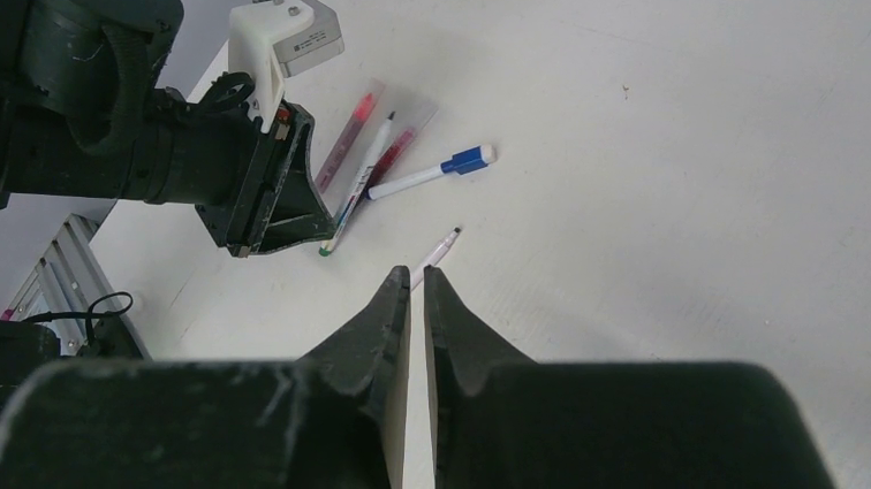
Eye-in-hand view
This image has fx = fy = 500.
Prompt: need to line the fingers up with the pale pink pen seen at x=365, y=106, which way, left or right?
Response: left

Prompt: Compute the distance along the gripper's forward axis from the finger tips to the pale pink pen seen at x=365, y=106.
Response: 27.8 cm

